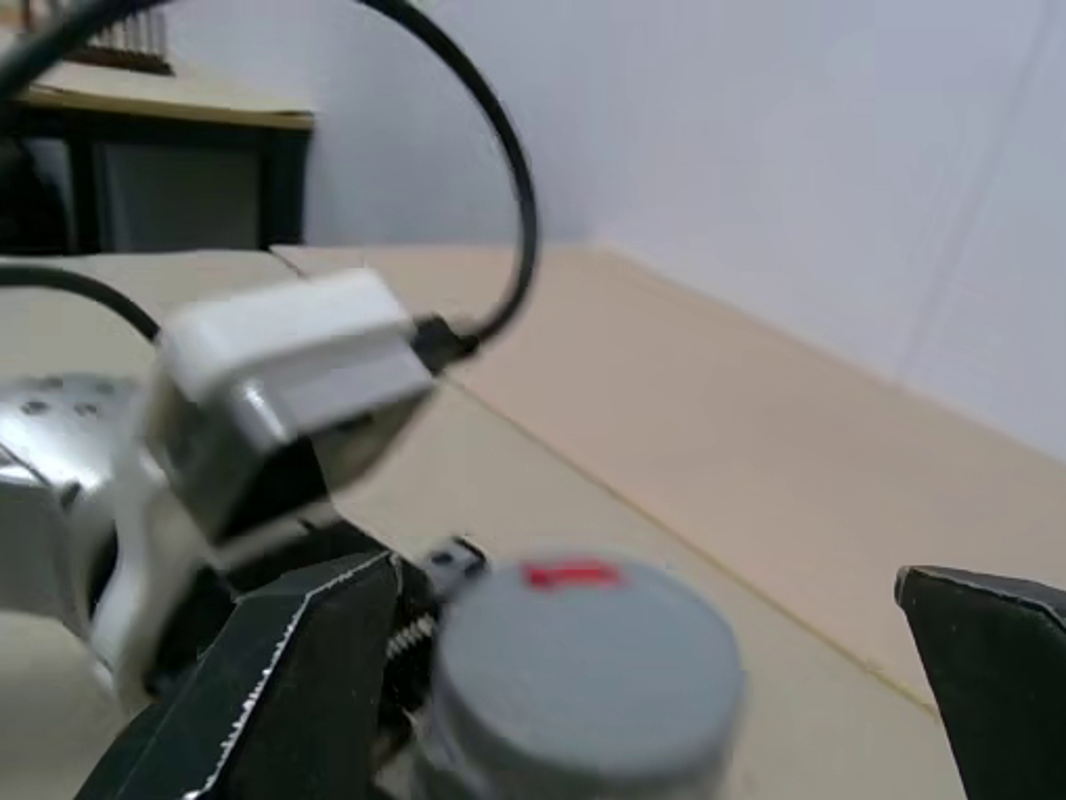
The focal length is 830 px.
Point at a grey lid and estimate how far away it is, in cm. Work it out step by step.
Pixel: (637, 692)
Edge pixels: (436, 677), (742, 677)
Apparent size = 742 - 436 = 306 px
True size ~ 5.2 cm
Depth = focal length * true size / apparent size = 830 * 5.2 / 306 = 14.1 cm
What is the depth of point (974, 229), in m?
0.657
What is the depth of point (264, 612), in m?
0.076
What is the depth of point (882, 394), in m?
0.699
